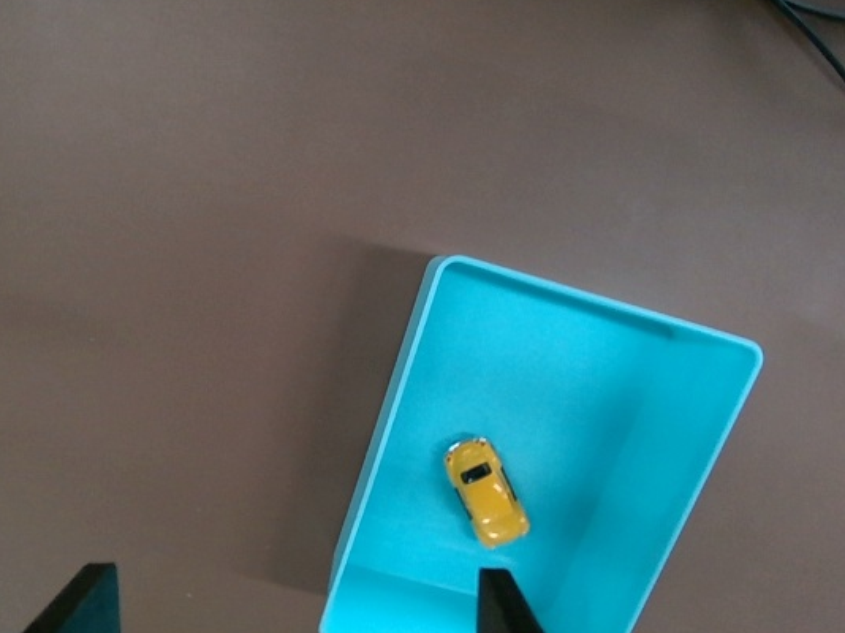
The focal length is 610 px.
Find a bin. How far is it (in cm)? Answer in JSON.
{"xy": [594, 435], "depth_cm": 55.0}
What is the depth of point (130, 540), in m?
0.576
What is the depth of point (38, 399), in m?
0.538
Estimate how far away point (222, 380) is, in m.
0.534
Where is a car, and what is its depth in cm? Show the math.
Location: (486, 492)
Endpoints: (461, 441), (509, 542)
Span in the image = sqrt((509 - 461)^2 + (542 - 441)^2) = 112 px
True span: about 10.2 cm
Depth = focal length * true span / span in the image = 610 * 10.2 / 112 = 55.6 cm
